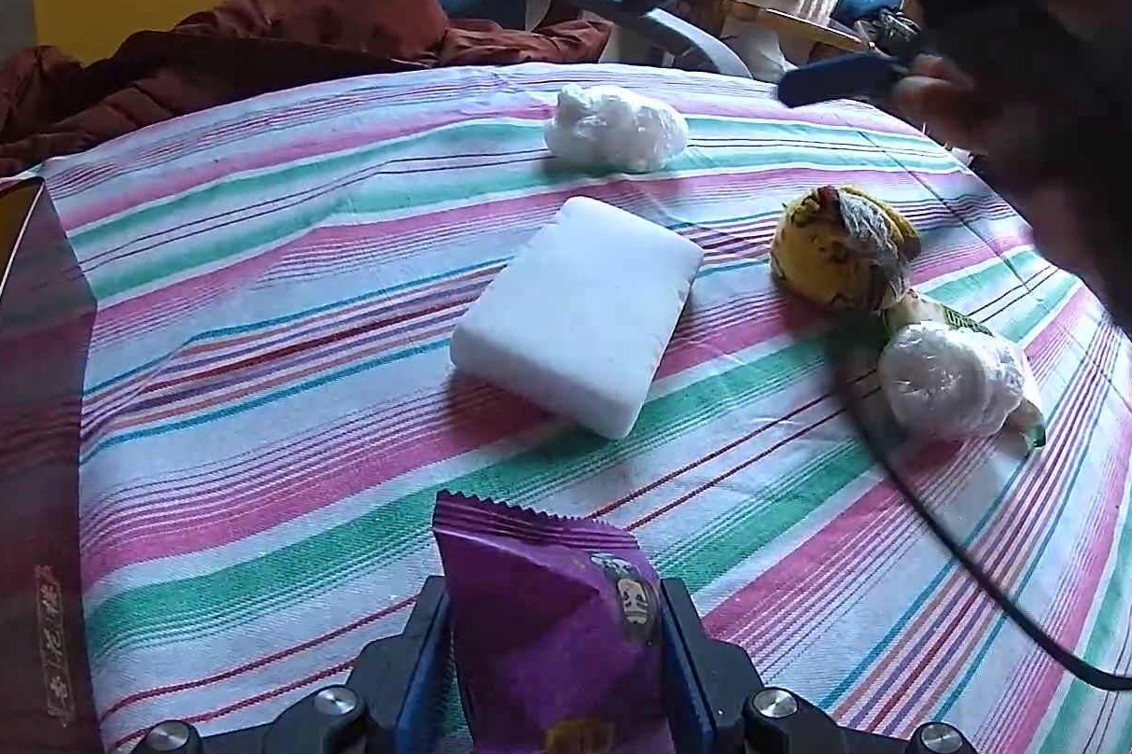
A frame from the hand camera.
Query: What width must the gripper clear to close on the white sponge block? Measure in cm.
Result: 5.7 cm
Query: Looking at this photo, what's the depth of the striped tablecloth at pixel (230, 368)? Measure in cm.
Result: 15.4 cm
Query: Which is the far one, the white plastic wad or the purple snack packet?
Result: the white plastic wad
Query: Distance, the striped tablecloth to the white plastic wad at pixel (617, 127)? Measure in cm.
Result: 20.2 cm
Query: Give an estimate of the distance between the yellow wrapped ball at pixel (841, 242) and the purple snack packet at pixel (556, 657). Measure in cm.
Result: 18.7 cm
